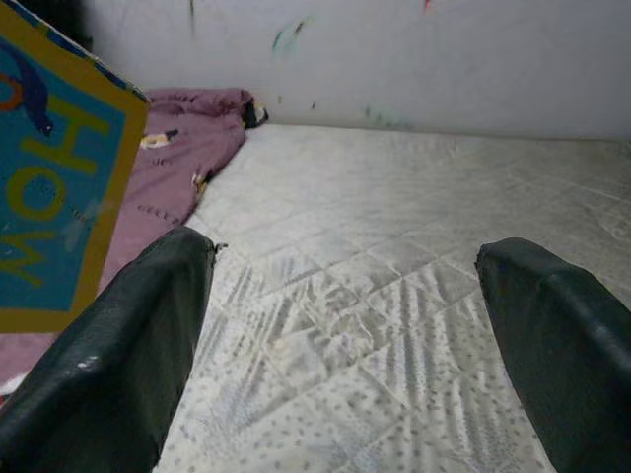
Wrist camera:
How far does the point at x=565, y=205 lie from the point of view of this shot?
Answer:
It's about 94.1 centimeters away.
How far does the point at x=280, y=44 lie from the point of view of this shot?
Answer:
It's about 129.5 centimeters away.
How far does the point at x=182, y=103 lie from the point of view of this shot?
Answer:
It's about 133.2 centimeters away.
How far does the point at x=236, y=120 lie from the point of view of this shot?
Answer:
It's about 128.7 centimeters away.
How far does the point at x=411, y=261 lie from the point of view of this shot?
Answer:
It's about 74.3 centimeters away.
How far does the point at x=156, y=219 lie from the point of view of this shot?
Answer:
It's about 81.6 centimeters away.
